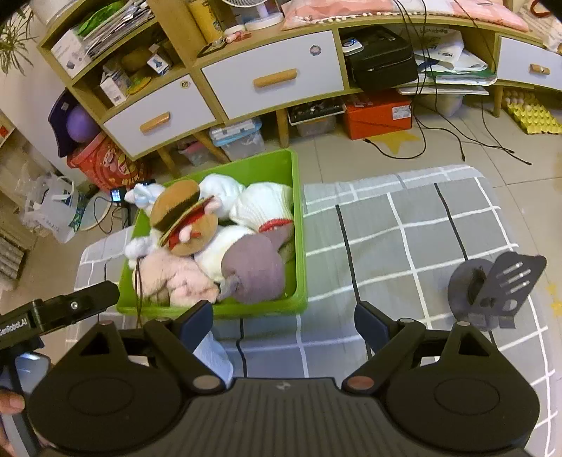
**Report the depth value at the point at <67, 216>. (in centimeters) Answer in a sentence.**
From the viewpoint of this photo, the point at <67, 216> is 104 cm away.

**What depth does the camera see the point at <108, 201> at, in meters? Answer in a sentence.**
The estimated depth of the point at <108, 201> from the camera is 1.05 m.

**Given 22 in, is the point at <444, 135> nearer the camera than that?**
no

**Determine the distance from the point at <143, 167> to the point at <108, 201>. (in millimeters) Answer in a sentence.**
Taking depth into account, the point at <143, 167> and the point at <108, 201> are 271 mm apart.

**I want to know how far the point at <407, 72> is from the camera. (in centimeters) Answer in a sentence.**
In camera coordinates, the point at <407, 72> has a depth of 55 cm.

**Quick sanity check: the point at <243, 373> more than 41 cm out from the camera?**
no

